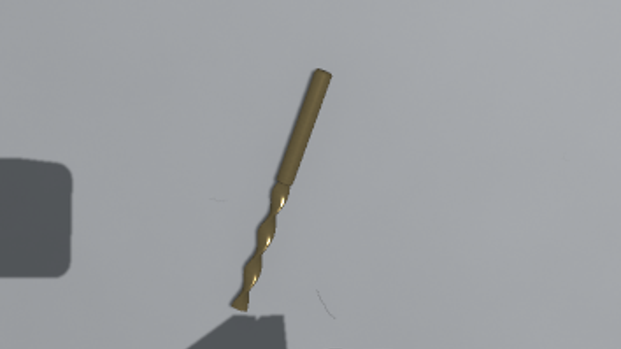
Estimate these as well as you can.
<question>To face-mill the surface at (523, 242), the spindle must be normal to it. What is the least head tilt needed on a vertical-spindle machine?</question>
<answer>0°</answer>
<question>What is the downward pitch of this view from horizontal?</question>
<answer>77°</answer>
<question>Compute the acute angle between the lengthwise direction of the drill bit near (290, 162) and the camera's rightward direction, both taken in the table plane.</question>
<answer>70°</answer>
